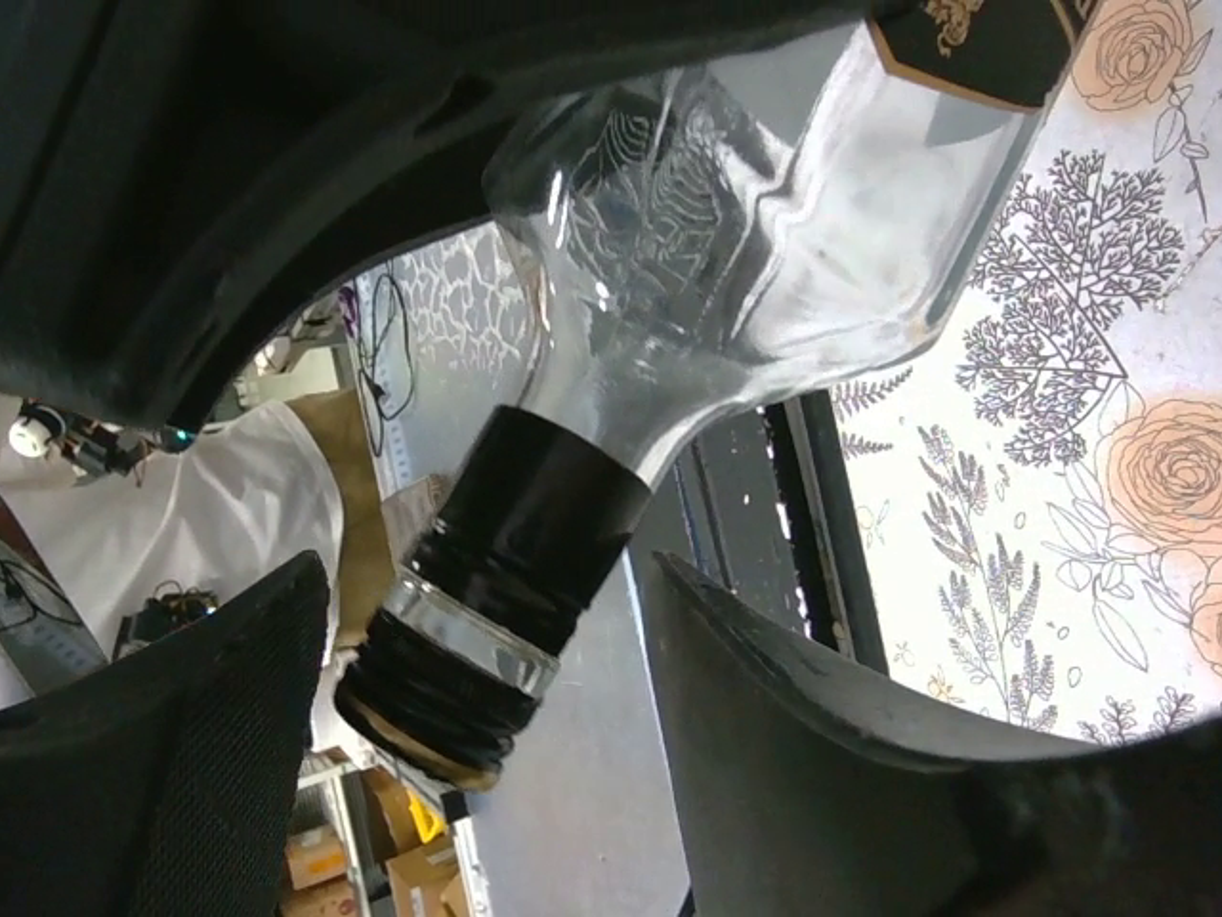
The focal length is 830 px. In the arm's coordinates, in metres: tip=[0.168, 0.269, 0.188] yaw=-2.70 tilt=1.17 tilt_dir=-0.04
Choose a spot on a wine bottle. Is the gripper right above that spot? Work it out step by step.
Wine bottle: at (745, 199)
Where the gripper would land: (1108, 406)
Gap right in the picture ≈ 0.025 m (measured in the arm's xy plane; from this camera angle, the point appears left of the landing spot)
Gap up in the picture ≈ 0.065 m
Picture right, in the arm's axes = (cos(yaw), sin(yaw)) = (cos(-2.70), sin(-2.70)) = (-0.904, -0.427)
Picture up, in the arm's axes = (-sin(yaw), cos(yaw)) = (0.427, -0.904)
Move = gap right * picture right + gap up * picture up = 0.025 * (-0.904, -0.427) + 0.065 * (0.427, -0.904) = (0.005, -0.069) m
Goal = tip + move = (0.168, 0.269) + (0.005, -0.069) = (0.173, 0.200) m
Length of the move = sqrt(0.005^2 + (-0.069)^2) = 0.069 m
Lined up (within 0.02 m)? 0.069 >= 0.02, so no
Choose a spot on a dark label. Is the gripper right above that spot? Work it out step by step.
Dark label: at (988, 48)
Where the gripper would land: (1108, 406)
Gap right in the picture ≈ 0.041 m (measured in the arm's xy plane; from this camera angle, the point appears left of the landing spot)
Gap up in the picture ≈ 0.084 m
Picture right, in the arm's axes = (cos(yaw), sin(yaw)) = (cos(-2.70), sin(-2.70)) = (-0.904, -0.427)
Picture up, in the arm's axes = (-sin(yaw), cos(yaw)) = (0.427, -0.904)
Move = gap right * picture right + gap up * picture up = 0.041 * (-0.904, -0.427) + 0.084 * (0.427, -0.904) = (-0.001, -0.093) m
Goal = tip + move = (0.168, 0.269) + (-0.001, -0.093) = (0.167, 0.176) m
Length of the move = sqrt((-0.001)^2 + (-0.093)^2) = 0.093 m
Lined up (within 0.02 m)? 0.093 >= 0.02, so no
